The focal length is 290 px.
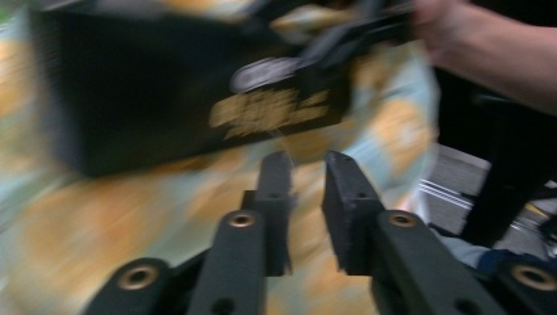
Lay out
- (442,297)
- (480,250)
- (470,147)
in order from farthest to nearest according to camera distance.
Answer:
(470,147)
(480,250)
(442,297)

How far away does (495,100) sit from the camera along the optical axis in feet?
1.180

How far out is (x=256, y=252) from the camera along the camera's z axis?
0.058m

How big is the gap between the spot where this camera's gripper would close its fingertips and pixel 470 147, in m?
1.534

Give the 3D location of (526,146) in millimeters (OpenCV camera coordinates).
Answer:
(332, -16, 379)

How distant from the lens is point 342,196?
8.1 centimetres

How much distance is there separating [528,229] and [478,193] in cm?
106.9

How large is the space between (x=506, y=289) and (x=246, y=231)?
5.4 centimetres

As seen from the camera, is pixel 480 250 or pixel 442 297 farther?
pixel 480 250

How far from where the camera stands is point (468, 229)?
0.468 m

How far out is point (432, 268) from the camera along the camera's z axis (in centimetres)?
5.3

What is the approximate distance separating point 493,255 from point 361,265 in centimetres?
36.1

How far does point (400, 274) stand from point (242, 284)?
0.030 metres

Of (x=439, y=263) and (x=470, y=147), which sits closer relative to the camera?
(x=439, y=263)

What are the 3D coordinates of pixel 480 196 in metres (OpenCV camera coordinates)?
(0.316, 0.060, 0.443)

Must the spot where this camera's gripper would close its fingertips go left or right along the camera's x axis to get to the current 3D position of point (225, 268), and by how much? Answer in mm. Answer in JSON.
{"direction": "left", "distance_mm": 20}

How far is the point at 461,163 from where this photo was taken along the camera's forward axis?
145.9cm

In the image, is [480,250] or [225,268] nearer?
[225,268]

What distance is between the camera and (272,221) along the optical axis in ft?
0.247

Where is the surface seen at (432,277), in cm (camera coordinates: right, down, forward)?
(2.8, 2.1, 5.1)

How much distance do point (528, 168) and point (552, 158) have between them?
28 millimetres

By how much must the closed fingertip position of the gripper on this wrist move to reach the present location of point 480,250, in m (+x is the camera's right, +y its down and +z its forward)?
(0.244, 0.108, 0.241)

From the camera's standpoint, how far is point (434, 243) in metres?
0.061

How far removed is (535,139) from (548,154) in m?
0.027

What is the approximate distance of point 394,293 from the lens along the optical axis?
0.204ft

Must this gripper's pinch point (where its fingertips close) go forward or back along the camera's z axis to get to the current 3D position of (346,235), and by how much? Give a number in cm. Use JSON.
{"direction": "back", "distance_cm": 3.6}

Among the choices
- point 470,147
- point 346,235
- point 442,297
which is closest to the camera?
point 442,297
